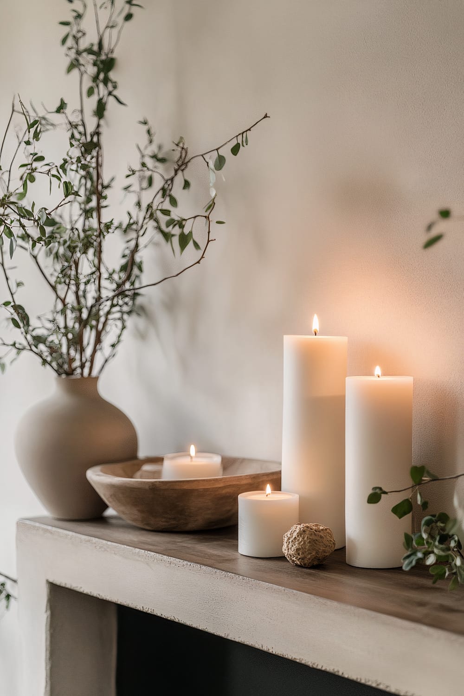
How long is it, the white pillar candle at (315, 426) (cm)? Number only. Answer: 29
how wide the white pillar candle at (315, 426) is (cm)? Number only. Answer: 7
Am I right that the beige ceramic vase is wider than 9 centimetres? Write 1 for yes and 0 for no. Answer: 1
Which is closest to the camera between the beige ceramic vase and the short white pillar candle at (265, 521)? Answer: short white pillar candle
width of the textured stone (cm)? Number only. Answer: 6
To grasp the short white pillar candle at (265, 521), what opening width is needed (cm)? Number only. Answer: 6
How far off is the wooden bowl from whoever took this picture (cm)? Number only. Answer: 127
